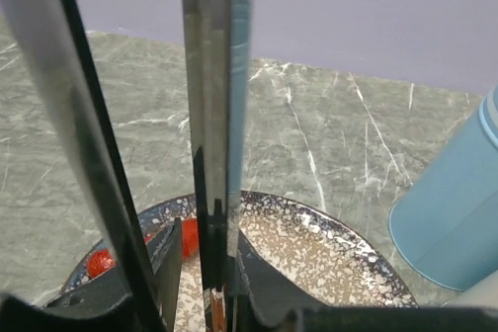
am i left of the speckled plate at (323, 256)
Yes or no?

yes

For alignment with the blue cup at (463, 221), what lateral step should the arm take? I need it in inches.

Roughly 7.5 in right.

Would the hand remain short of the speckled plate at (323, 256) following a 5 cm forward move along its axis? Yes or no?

yes

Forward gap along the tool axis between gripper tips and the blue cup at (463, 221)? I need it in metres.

Around 0.084 m forward.

